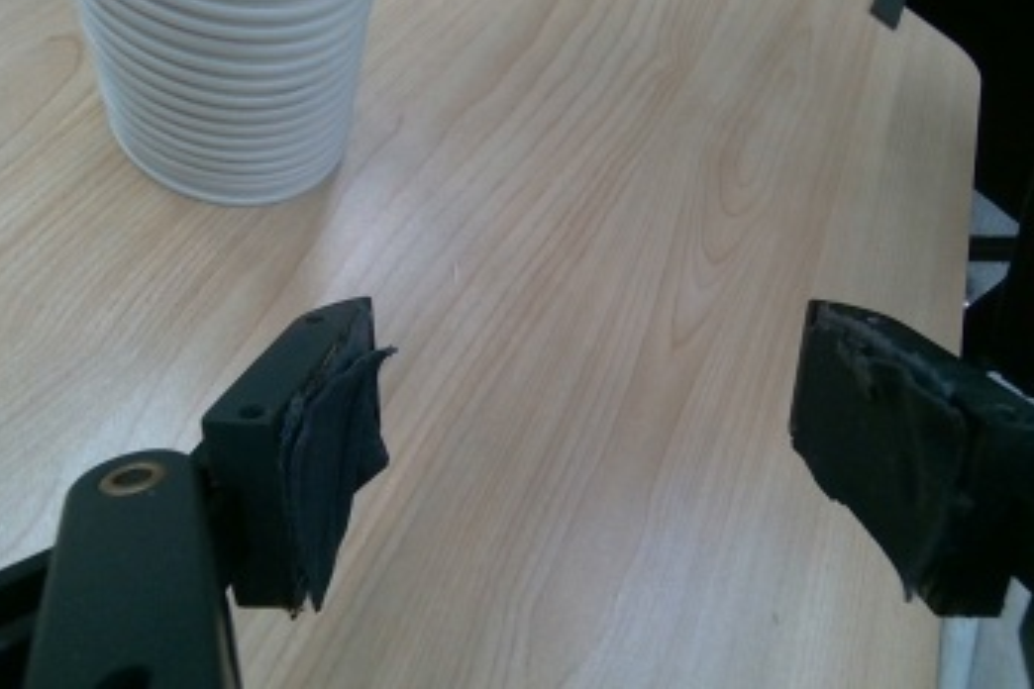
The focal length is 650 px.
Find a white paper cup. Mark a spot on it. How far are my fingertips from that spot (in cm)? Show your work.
Where the fingertips would meet: at (580, 344), depth ≈ 11.2 cm
White paper cup: at (227, 54), depth ≈ 14.9 cm
Forward = object depth - fingertip depth = 14.9 - 11.2 = 3.7 cm
Right of the fingertips ≈ -7.9 cm
Down from the fingertips ≈ -6.7 cm
Straight-line distance = sqrt(forward^2 + right^2 + down^2) = sqrt(3.7^2 + (-7.9)^2 + (-6.7)^2) = 11.0 cm
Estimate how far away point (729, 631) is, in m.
0.195
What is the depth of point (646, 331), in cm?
23.3
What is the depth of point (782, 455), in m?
0.231
